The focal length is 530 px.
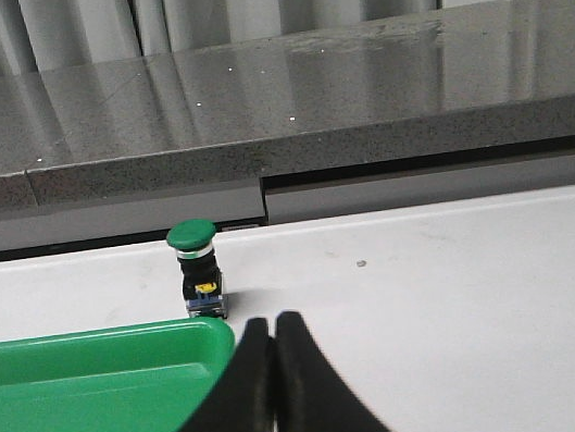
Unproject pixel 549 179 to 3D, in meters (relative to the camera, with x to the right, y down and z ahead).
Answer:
(0.263, -0.037, 0.552)

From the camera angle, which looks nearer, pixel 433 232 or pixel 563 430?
pixel 563 430

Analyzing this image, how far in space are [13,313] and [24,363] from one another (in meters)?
0.108

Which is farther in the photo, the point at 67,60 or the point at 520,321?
the point at 67,60

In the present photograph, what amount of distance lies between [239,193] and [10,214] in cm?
24.1

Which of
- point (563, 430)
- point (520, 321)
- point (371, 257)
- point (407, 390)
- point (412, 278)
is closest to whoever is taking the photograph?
point (563, 430)

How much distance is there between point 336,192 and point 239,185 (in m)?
0.100

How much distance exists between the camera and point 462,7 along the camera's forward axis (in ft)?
3.429

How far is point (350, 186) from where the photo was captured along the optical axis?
1.807 ft

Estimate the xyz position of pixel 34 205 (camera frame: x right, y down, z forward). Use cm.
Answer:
(-25.7, -1.1, 53.8)

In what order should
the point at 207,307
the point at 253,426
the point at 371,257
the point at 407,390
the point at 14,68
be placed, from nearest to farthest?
the point at 253,426
the point at 407,390
the point at 207,307
the point at 371,257
the point at 14,68

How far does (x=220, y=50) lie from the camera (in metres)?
1.020

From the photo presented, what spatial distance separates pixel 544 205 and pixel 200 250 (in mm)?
339

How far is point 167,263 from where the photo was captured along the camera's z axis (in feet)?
1.734

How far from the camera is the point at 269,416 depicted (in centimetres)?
7.8

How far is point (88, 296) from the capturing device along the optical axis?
0.494 metres

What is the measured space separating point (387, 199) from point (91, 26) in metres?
0.808

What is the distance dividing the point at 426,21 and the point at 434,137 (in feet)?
1.773

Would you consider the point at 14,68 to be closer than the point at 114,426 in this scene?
No

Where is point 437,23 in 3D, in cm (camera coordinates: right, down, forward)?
(25.6, -32.9, 92.9)

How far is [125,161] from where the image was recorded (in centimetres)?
51.9

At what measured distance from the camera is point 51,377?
394 mm

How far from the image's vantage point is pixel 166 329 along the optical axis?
1.274 ft
